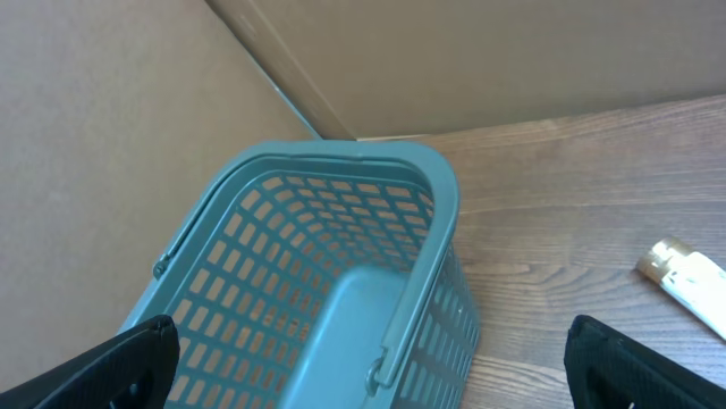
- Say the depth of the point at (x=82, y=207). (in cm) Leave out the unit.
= 49.2
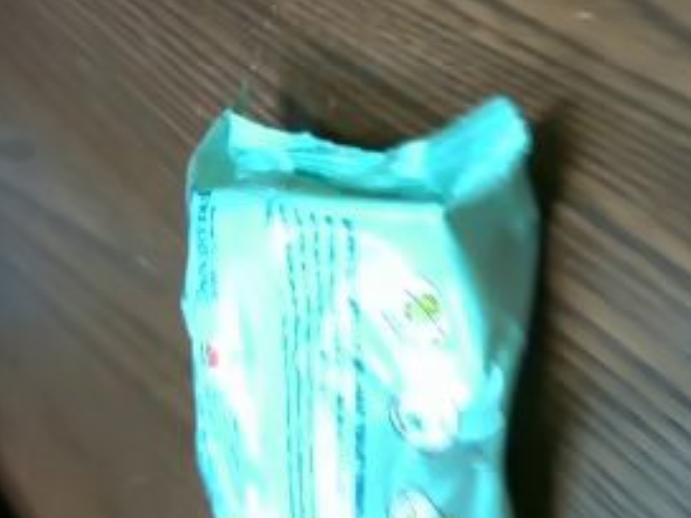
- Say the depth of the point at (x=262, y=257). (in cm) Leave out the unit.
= 14.1
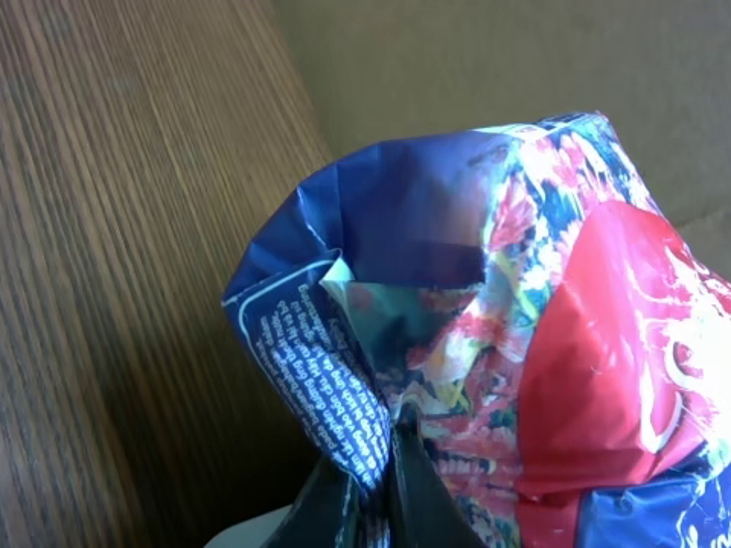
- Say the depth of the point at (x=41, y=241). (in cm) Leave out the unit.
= 14.0
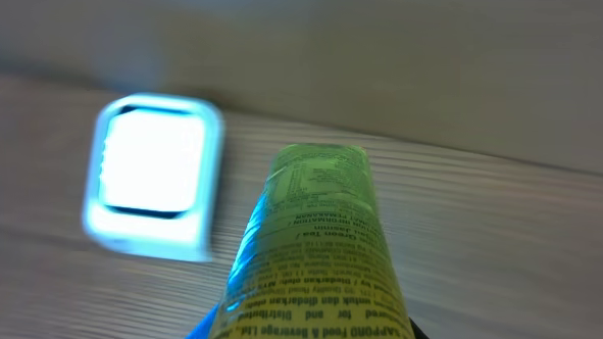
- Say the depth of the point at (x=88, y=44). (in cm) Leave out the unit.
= 32.0
